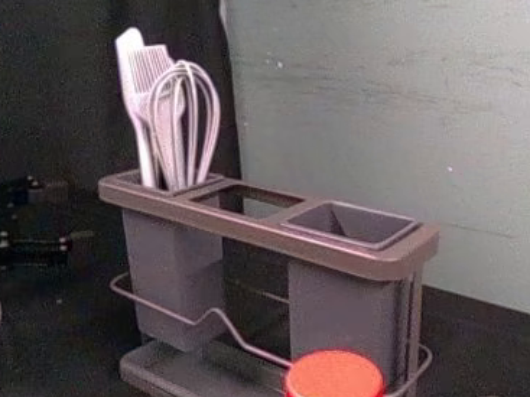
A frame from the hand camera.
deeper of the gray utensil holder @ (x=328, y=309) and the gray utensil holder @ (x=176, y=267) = The gray utensil holder @ (x=176, y=267).
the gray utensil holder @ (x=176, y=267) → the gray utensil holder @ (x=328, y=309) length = 4.9 in.
